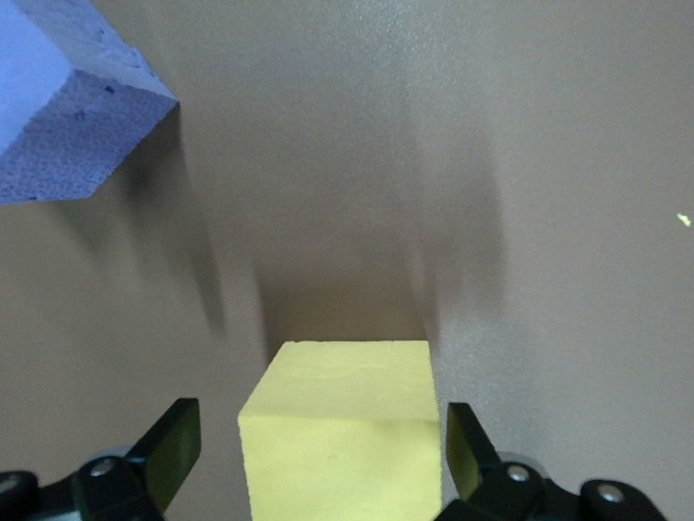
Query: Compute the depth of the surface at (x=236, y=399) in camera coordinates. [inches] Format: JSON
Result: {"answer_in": 7.8}
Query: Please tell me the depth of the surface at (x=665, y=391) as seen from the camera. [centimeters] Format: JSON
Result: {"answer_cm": 17.4}
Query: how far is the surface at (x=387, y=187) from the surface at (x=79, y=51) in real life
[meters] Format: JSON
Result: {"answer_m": 0.111}
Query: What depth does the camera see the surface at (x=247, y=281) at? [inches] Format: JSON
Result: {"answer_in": 7.3}
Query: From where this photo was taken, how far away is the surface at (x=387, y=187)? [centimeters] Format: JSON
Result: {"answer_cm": 16.9}
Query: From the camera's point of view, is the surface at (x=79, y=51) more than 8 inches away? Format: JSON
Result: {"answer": false}
